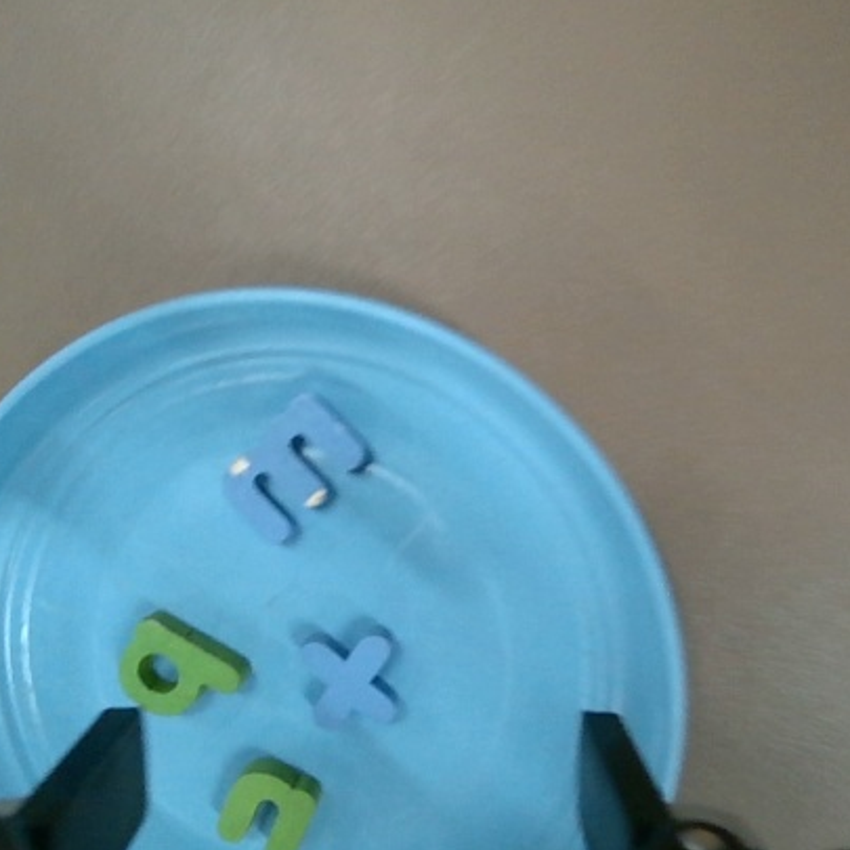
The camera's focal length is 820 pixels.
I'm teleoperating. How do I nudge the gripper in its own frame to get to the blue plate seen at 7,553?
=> Left: 9.9 centimetres, up: 3.1 centimetres and forward: 5.8 centimetres
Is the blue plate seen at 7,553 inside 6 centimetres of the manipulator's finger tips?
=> Nope
